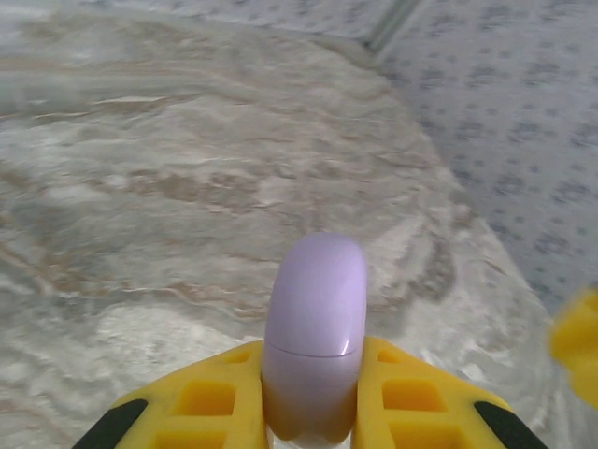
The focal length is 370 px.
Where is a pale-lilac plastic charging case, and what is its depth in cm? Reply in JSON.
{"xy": [314, 337], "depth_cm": 6.6}
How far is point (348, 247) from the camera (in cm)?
8.1
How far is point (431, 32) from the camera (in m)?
0.64
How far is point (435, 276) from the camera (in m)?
0.45
